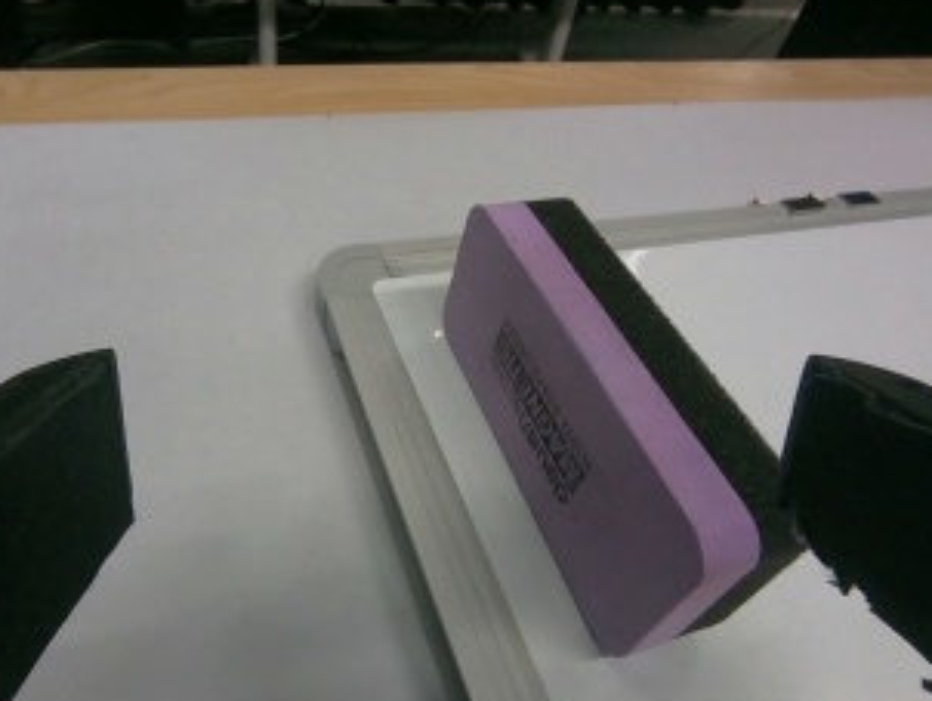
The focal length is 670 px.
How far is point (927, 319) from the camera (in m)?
0.248
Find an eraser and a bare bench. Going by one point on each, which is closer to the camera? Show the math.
Eraser: at (600, 446), depth ≈ 14.0 cm
Bare bench: at (75, 242), depth ≈ 23.6 cm
Depths: 14.0 < 23.6
Closer: eraser
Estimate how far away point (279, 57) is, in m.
1.625
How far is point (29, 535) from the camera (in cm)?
6.8
